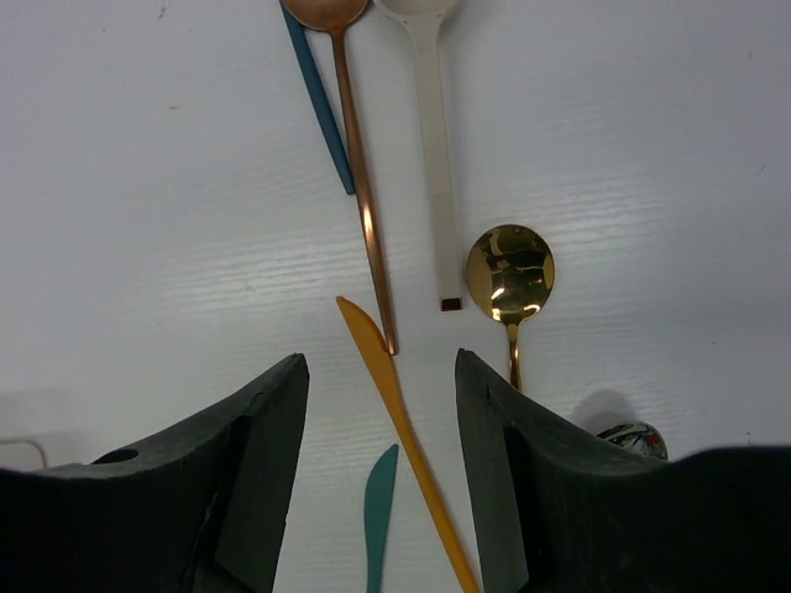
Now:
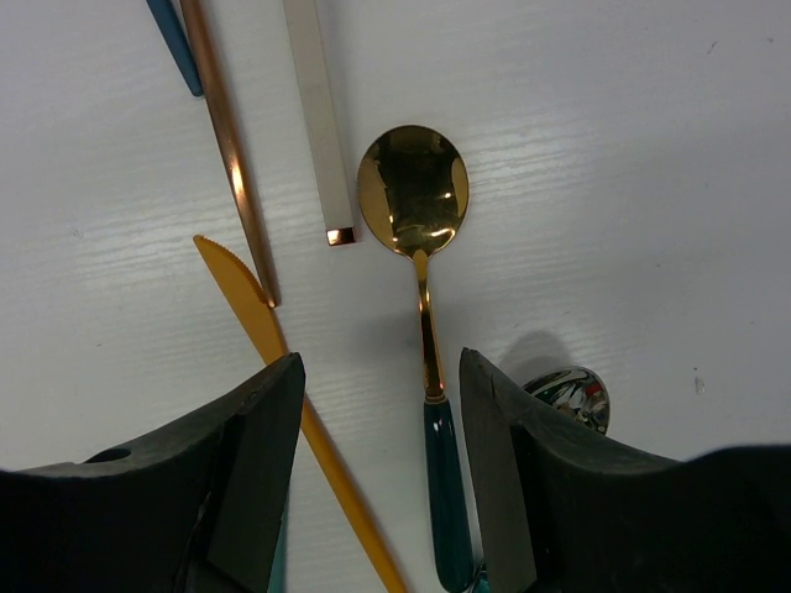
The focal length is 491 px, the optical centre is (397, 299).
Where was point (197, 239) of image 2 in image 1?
[338, 299]
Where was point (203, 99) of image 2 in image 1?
[354, 197]
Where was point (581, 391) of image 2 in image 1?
[642, 441]
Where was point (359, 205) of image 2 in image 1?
[466, 281]
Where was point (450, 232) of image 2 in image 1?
[537, 307]
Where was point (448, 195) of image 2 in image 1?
[539, 281]
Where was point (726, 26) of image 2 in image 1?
[772, 155]
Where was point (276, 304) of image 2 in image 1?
[395, 353]
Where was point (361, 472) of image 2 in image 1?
[452, 496]
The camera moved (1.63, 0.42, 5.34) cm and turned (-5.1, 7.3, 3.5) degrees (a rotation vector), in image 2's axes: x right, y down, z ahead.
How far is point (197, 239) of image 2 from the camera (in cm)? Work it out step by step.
Match in image 1: (338, 299)
Lens distortion: small
With the camera's turn undone = (338, 299) rotated by (5.1, -7.3, -3.5) degrees = (272, 260)
Disparity in x = 272 − 197 = 75 px
Pixels from centre = 272 − 397 = -125 px
Depth = (focal length × move right − pixels from centre × move ahead) / disparity = (491 × 1.63 − (-125) × 5.34) / 75 = (800.33 − (-667.5)) / 75 = 1467.83 / 75 = 19.6 cm
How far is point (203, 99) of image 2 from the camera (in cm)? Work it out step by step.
Match in image 1: (354, 197)
Lens distortion: small
With the camera's turn undone = (354, 197) rotated by (5.1, -7.3, -3.5) degrees = (280, 153)
Disparity in x = 280 − 203 = 77 px
Pixels from centre = 280 − 397 = -117 px
Depth = (focal length × move right − pixels from centre × move ahead) / disparity = (491 × 1.63 − (-117) × 5.34) / 77 = (800.33 − (-624.78)) / 77 = 1425.11 / 77 = 18.5 cm
